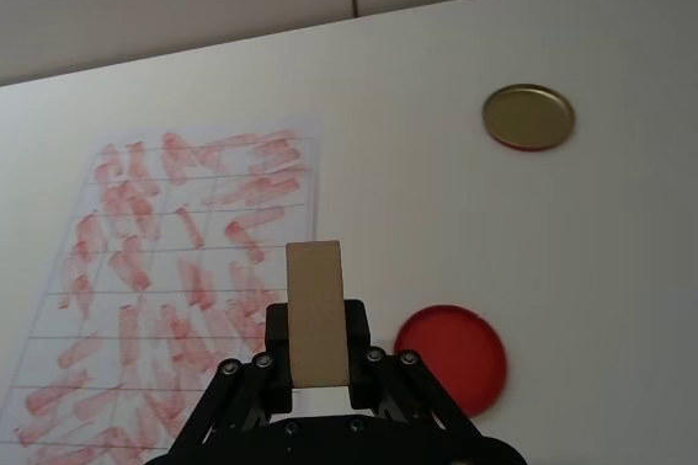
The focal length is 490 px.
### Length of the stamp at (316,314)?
1.8 in

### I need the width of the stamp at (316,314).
0.7 in

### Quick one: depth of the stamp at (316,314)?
6.2 in

